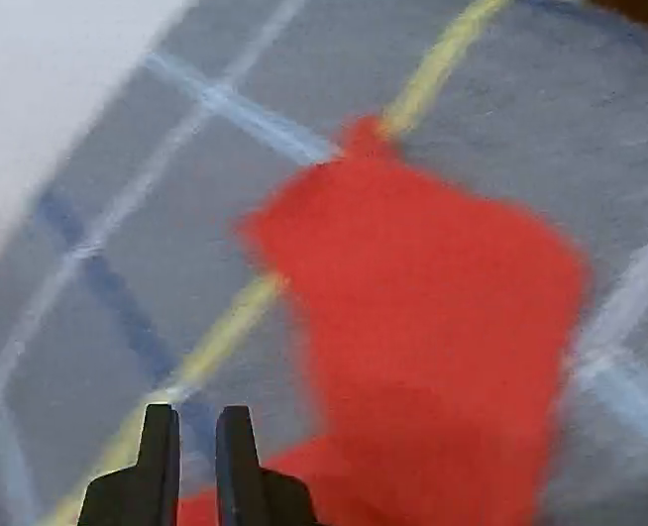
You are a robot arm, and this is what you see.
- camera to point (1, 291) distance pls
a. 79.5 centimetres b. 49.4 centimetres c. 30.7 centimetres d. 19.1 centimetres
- c
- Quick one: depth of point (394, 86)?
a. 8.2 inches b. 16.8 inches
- a
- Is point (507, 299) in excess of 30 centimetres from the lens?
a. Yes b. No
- b
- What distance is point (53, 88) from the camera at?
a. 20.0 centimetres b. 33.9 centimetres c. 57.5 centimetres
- b
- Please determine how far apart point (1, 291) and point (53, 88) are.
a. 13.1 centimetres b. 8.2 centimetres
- a
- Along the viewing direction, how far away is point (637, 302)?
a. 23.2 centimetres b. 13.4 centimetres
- b
